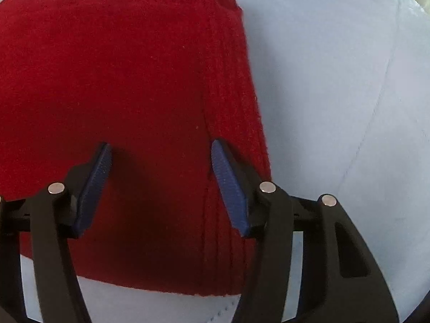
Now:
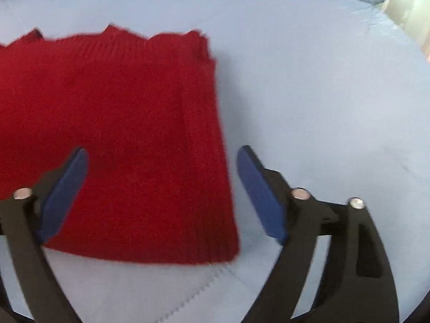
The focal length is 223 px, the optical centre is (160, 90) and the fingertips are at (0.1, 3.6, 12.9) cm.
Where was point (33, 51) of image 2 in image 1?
[22, 4]
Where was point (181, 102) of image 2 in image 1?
[202, 55]
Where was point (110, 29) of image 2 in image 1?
out of view
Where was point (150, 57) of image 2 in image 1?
[161, 0]
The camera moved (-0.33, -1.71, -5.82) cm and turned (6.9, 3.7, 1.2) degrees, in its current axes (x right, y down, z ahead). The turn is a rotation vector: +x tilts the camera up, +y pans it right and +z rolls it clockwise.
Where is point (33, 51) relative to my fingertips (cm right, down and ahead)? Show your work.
In image 1: (22, 4)
Lens distortion: too large to triangulate
Depth by eye ≈ 27.1 cm
Right of the camera ≈ -17.6 cm
Down from the camera ≈ -5.4 cm
From the fingertips = (right, down, depth) - fingertips = (-17.6, -5.4, 27.1) - (0.1, 3.6, 12.9) = (-17.7, -9.0, 14.2) cm
If I closed now, would that point be between the fingertips? no
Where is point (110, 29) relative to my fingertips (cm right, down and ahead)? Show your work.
In image 1: out of view, so can't triangulate
Depth by eye ≈ 30.4 cm
Right of the camera ≈ -7.1 cm
Down from the camera ≈ -8.7 cm
From the fingertips = (right, down, depth) - fingertips = (-7.1, -8.7, 30.4) - (0.1, 3.6, 12.9) = (-7.2, -12.3, 17.5) cm
If I closed now, would that point be between the fingertips? no
